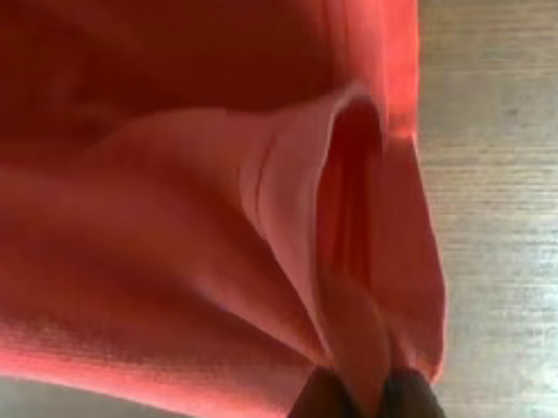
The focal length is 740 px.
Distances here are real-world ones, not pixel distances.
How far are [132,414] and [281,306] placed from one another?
0.448 feet

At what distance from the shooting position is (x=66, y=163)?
0.25 m

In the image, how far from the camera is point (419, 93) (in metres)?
0.24

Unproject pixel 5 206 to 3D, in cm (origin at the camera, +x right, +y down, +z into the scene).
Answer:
(-8.7, -0.1, 24.8)

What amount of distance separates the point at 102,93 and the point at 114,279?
6.0 centimetres

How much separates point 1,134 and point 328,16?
0.12 m

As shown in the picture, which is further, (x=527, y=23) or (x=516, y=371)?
(x=516, y=371)

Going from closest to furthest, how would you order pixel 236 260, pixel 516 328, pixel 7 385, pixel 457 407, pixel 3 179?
pixel 236 260, pixel 3 179, pixel 516 328, pixel 457 407, pixel 7 385

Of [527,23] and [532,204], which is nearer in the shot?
[527,23]

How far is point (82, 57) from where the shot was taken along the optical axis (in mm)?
244

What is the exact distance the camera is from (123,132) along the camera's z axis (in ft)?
0.80

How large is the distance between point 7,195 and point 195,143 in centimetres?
6.5

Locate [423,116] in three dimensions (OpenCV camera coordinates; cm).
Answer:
(5.0, -3.2, 24.9)

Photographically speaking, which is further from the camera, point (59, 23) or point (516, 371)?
point (516, 371)

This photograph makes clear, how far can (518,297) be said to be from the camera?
0.903ft

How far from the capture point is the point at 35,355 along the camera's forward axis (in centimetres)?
24.9

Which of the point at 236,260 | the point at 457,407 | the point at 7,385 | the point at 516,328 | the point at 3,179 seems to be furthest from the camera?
the point at 7,385

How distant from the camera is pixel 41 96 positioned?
0.25 metres

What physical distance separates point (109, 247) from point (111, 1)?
7.8 cm

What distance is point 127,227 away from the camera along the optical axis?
9.31 inches

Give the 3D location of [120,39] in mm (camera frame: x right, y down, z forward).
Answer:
(-50, -55, 240)

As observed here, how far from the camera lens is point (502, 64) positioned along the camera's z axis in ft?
0.78

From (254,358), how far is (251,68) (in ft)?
0.29
